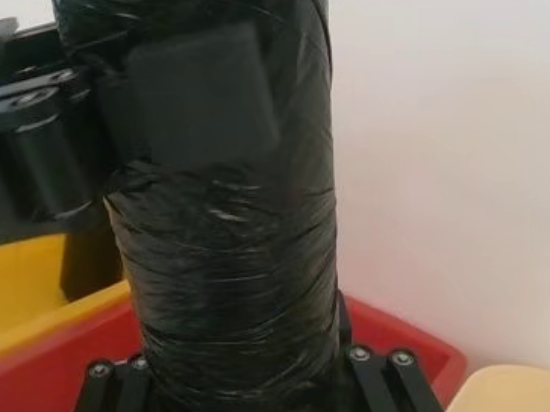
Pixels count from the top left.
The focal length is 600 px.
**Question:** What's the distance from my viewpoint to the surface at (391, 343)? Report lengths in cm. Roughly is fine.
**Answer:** 38

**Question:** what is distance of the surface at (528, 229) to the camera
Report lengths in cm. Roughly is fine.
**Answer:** 35

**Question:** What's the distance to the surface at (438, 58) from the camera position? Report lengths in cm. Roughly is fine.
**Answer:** 35

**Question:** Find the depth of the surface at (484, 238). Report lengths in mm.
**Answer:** 366

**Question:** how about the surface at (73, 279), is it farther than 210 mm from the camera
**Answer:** Yes

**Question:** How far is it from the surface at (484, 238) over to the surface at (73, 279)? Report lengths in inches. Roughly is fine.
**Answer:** 11

